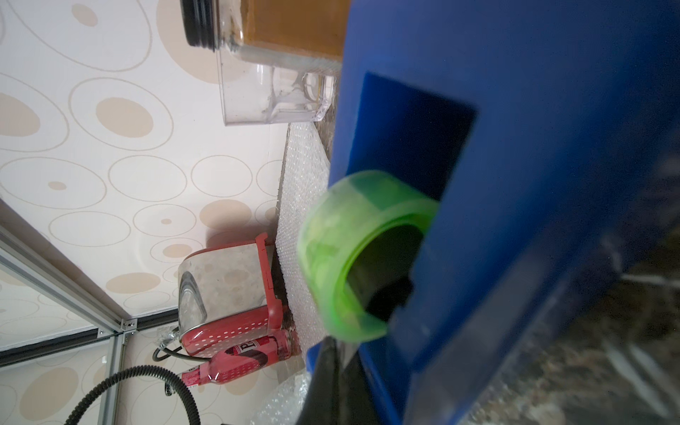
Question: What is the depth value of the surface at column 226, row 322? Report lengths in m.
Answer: Somewhere near 0.43 m.

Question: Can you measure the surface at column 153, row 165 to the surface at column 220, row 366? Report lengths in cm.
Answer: It's about 34 cm.

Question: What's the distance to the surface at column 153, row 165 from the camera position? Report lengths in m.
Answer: I'd estimate 0.38 m.

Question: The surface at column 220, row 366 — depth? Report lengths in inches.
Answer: 17 in, roughly.

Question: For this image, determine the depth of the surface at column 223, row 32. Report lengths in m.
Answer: Roughly 0.12 m from the viewpoint.

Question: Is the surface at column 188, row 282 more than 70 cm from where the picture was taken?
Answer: nope

